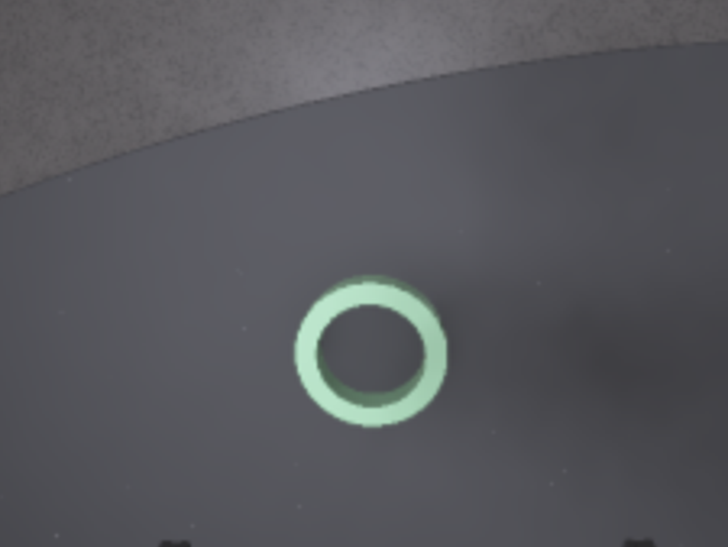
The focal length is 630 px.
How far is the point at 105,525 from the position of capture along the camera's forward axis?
508 millimetres

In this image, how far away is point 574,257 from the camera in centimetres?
42.1

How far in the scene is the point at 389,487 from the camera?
1.554 feet

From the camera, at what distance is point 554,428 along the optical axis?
0.452m

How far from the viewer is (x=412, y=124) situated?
0.410 metres

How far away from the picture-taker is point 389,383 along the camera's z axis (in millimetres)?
453

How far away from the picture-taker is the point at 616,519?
467mm

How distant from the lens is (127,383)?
1.546ft
